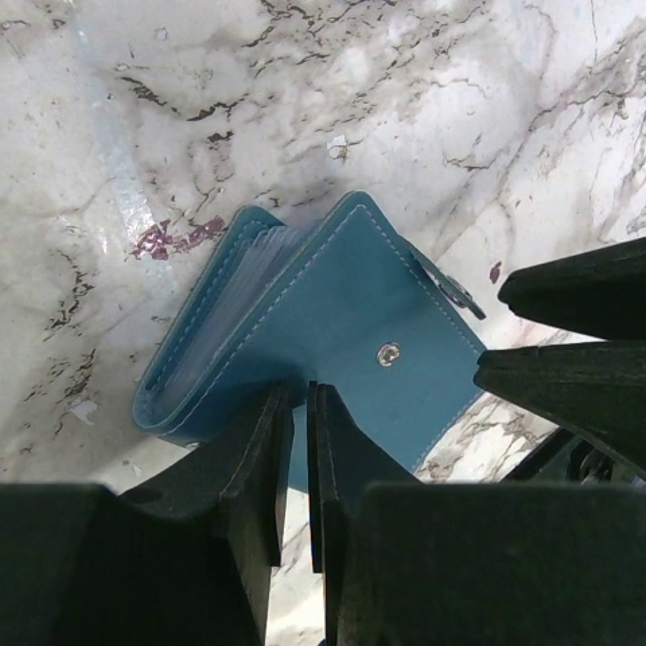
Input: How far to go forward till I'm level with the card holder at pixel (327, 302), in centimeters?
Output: 1.7
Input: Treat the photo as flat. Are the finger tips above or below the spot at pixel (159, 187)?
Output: below
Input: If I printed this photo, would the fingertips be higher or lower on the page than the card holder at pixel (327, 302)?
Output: lower
